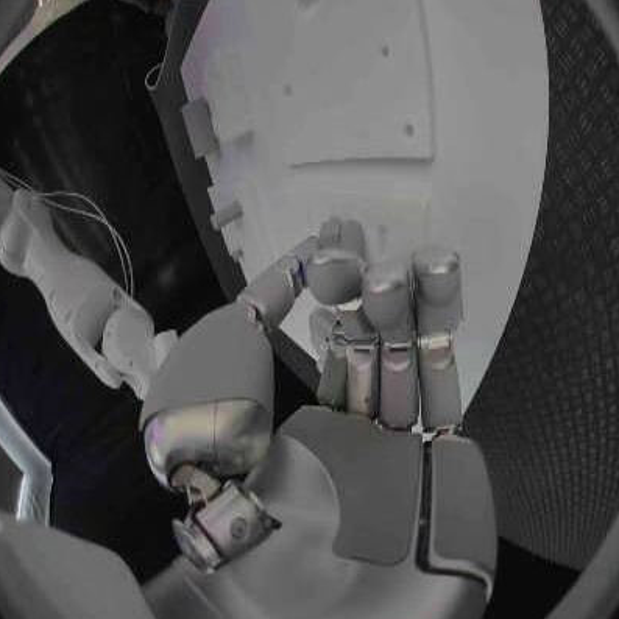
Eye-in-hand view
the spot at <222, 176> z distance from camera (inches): 10.1
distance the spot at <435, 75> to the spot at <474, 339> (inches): 4.4
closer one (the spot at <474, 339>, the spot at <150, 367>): spot at <474, 339>
